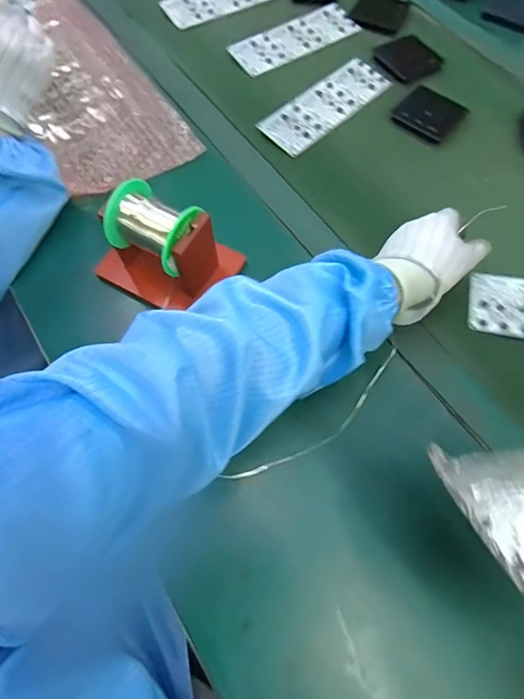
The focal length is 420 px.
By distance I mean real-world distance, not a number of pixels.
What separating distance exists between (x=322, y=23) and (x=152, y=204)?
0.52 meters

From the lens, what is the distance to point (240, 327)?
280 millimetres

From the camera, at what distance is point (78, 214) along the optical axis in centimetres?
49.3

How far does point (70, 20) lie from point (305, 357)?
68.7 centimetres

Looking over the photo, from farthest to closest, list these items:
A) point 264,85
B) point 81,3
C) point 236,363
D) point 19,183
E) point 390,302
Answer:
point 81,3 > point 264,85 > point 19,183 > point 390,302 > point 236,363

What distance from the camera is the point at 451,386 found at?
1.548 ft

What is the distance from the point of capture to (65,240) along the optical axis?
49.1 cm

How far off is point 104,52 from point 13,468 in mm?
654

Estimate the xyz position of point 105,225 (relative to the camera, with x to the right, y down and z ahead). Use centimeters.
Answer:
(-14.5, -11.5, 38.1)

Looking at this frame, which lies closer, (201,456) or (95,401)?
(95,401)

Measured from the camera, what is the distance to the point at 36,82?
0.43m

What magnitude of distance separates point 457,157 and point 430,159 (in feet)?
0.11

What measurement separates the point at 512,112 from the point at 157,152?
491 mm

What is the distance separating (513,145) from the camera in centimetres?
55.3

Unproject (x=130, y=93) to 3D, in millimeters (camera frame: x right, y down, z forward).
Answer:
(-181, -353, 567)

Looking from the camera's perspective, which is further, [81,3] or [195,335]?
[81,3]

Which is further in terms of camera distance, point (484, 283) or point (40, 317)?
point (40, 317)

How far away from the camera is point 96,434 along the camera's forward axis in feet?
0.73

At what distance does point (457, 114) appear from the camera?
575 mm

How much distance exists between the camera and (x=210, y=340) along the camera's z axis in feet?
0.91

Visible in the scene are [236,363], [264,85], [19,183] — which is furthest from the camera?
[264,85]

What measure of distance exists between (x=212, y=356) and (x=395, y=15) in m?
0.73

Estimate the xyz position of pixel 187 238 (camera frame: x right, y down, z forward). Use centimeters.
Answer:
(-6.7, -9.9, 37.0)
